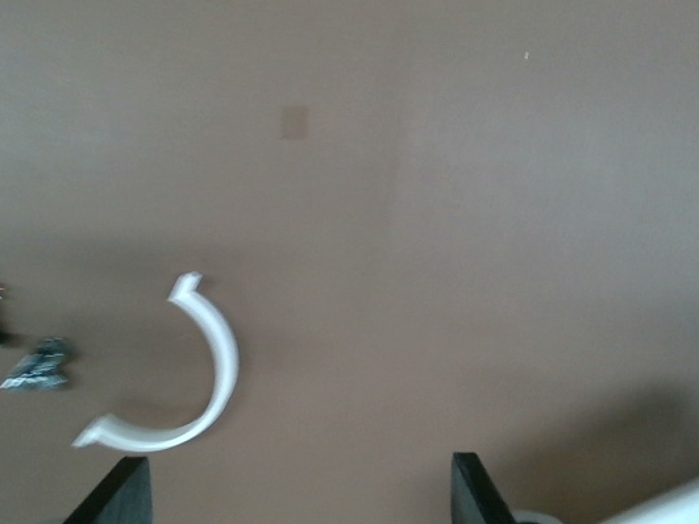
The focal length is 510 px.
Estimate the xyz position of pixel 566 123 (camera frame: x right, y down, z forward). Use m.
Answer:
(0.194, -0.124, 0.463)

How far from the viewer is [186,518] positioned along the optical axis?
50.3cm

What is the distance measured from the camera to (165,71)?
445 millimetres

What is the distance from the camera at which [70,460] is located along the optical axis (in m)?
0.491

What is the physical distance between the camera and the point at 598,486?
510mm

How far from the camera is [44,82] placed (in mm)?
443

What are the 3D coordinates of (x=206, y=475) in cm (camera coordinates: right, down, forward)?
(-14.3, 21.3, 49.7)

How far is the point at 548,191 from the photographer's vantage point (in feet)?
1.543

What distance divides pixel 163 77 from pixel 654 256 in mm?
477

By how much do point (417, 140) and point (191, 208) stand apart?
21.4 cm

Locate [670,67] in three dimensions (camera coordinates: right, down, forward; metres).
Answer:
(0.284, -0.171, 0.458)

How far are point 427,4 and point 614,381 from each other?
1.283 ft

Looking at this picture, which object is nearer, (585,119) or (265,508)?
(585,119)

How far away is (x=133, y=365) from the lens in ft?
1.576

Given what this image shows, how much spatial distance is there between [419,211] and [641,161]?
207 millimetres

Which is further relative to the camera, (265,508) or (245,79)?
(265,508)

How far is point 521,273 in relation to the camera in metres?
0.480

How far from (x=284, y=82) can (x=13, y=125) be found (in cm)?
24.6

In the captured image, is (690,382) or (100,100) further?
(690,382)

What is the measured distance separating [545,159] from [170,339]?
1.262 feet

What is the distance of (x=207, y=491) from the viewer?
1.639ft
